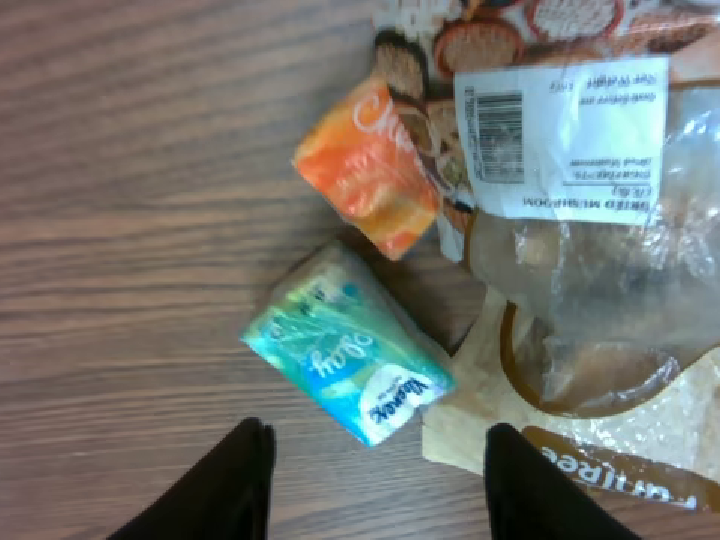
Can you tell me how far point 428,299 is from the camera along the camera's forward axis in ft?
0.686

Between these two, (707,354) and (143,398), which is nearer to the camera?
(707,354)

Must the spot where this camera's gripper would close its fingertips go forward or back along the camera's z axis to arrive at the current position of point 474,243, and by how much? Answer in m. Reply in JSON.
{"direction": "forward", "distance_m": 0.061}

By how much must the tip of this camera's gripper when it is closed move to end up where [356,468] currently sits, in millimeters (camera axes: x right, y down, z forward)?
(-7, 64, 147)

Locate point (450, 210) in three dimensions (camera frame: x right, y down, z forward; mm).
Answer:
(30, -19, 157)

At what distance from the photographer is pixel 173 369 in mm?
227

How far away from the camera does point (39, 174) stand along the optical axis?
7.81 inches

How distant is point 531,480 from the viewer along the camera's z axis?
6.7 cm

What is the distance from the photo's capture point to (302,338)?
0.608 feet

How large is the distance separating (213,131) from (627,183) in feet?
0.478

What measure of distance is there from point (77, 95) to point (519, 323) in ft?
0.616

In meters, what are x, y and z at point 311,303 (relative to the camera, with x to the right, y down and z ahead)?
(-0.017, 0.012, 0.180)

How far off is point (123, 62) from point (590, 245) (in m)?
0.173

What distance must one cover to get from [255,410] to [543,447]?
5.11 inches

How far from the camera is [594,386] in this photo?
0.534 ft

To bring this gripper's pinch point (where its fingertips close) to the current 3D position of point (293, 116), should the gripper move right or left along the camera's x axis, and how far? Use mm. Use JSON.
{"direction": "left", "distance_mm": 31}

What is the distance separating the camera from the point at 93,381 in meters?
0.231

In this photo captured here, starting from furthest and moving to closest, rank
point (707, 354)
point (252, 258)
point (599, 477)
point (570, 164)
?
point (252, 258), point (599, 477), point (707, 354), point (570, 164)

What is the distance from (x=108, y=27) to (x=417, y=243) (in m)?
0.139

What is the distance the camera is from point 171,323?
8.61 inches

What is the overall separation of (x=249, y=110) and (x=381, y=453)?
0.550 ft

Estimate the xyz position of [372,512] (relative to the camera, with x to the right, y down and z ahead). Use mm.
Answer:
(7, 125, 251)

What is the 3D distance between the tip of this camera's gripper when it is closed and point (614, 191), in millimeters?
82

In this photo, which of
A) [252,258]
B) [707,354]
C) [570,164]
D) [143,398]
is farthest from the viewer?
[143,398]

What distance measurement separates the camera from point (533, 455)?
0.075m

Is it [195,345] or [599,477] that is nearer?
[599,477]
